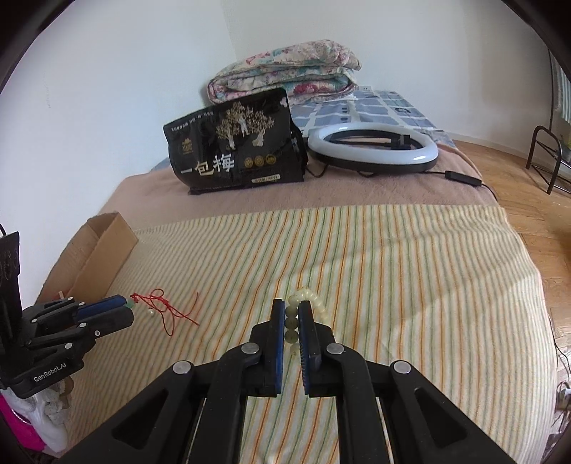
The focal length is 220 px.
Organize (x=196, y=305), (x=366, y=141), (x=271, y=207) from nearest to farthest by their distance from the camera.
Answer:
1. (x=196, y=305)
2. (x=271, y=207)
3. (x=366, y=141)

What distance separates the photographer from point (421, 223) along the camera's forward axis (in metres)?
0.211

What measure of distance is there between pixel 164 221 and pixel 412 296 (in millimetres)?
377

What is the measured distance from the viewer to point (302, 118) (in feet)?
2.224

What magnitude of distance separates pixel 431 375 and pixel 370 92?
134.5cm

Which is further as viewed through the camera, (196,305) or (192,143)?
(192,143)

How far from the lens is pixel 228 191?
0.357 m

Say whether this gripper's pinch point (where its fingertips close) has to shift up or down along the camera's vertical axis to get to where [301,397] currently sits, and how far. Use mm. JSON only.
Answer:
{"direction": "down", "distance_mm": 69}

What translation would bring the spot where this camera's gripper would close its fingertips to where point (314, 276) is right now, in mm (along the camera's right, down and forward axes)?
(23, -10, 69)

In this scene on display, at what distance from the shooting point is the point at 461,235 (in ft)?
0.599

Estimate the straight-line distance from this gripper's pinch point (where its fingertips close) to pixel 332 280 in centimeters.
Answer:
7.3

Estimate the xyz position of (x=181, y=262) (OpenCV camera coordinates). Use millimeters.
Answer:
(-134, 18, 254)

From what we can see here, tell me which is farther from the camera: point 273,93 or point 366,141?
point 366,141

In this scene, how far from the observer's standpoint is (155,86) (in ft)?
1.983

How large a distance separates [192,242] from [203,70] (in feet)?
3.787

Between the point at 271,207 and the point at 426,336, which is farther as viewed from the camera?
the point at 271,207

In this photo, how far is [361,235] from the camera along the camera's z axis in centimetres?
21.9

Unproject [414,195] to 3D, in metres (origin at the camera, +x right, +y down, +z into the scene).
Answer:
(0.170, -0.070, 0.252)

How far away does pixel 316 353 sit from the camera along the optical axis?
2.94 inches

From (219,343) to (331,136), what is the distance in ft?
1.391

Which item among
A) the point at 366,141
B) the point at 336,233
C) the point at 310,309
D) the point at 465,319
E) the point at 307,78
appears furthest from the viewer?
the point at 307,78

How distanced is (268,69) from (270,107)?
31.33 inches

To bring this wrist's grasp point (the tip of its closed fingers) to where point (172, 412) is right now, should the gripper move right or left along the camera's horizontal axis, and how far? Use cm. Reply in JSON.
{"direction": "left", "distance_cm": 3.3}

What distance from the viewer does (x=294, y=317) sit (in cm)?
12.7

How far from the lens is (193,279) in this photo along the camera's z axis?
229 mm

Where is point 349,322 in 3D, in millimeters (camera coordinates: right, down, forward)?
(49, 59, 161)

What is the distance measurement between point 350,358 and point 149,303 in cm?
23.8
